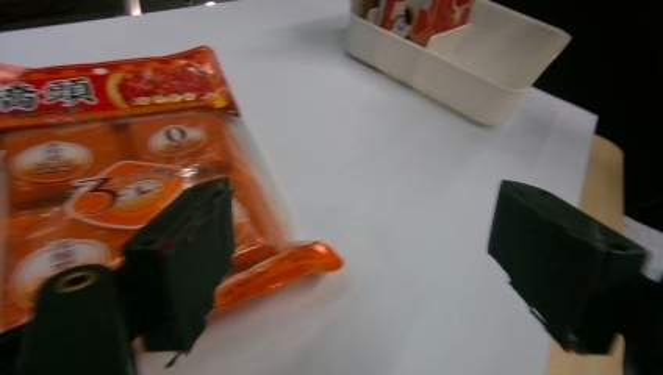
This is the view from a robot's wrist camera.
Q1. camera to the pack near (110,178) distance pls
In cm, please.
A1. Its depth is about 18.9 cm.

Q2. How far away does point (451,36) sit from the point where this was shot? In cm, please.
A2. 41.3 cm.

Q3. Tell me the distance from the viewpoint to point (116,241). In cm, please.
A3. The camera is 16.0 cm from point (116,241).

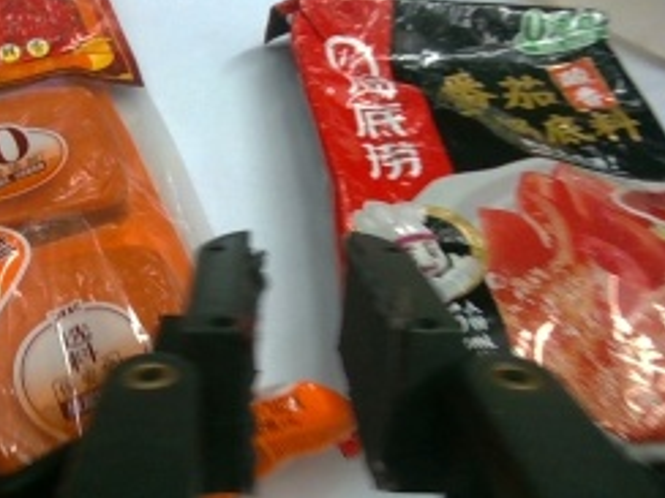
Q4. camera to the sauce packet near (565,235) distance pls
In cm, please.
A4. Its depth is about 18.3 cm.

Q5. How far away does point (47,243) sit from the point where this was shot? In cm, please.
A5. 15.6 cm.

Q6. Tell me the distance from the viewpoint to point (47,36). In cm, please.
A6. The camera is 22.6 cm from point (47,36).

